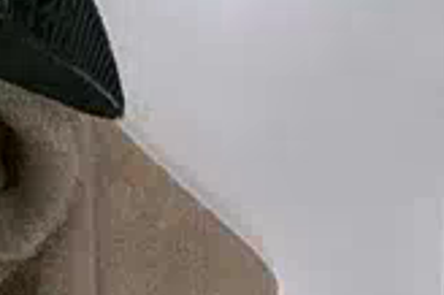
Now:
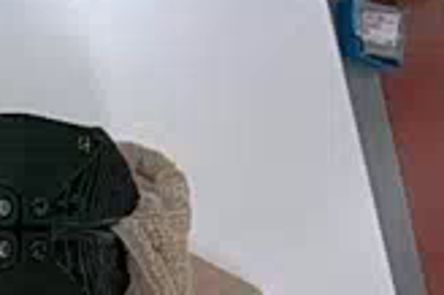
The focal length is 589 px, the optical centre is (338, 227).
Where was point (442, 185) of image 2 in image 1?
out of view
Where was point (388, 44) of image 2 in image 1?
out of view
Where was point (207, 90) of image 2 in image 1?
[265, 22]
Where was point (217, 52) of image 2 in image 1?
out of view
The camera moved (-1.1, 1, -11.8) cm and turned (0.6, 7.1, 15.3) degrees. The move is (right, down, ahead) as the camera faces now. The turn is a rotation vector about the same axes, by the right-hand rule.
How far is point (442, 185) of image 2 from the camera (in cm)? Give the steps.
In image 1: out of view, so can't triangulate
Depth by eye ≈ 272.8 cm
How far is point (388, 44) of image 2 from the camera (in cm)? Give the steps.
In image 1: out of view, so can't triangulate
Depth by eye ≈ 210.5 cm
